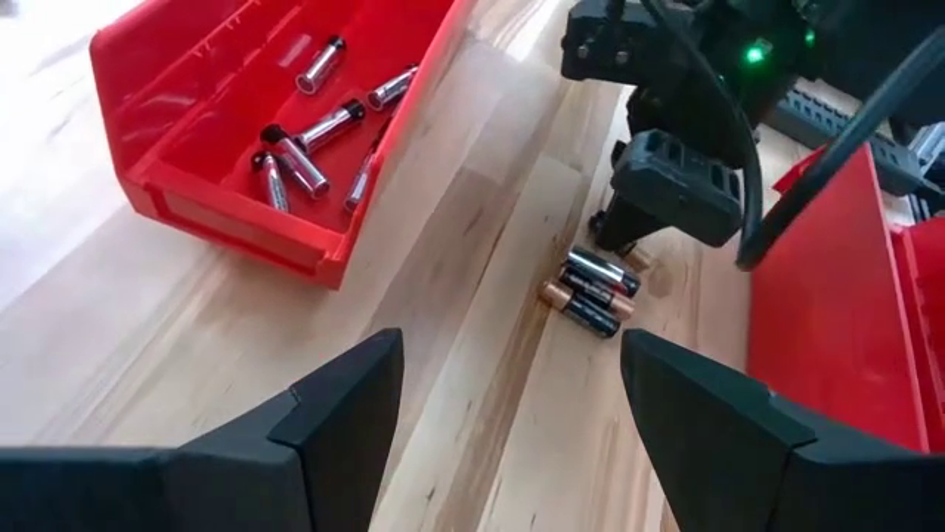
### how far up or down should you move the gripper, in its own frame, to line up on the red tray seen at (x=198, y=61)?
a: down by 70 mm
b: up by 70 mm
b

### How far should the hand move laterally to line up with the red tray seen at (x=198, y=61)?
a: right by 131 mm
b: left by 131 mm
b

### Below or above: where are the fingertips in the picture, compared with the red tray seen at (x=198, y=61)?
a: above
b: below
b

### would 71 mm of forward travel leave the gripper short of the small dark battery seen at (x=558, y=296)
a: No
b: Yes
b

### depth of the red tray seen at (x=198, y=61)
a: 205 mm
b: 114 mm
a

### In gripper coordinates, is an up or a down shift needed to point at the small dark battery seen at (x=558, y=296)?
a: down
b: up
a

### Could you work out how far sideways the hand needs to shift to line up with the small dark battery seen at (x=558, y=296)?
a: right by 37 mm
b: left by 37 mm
a

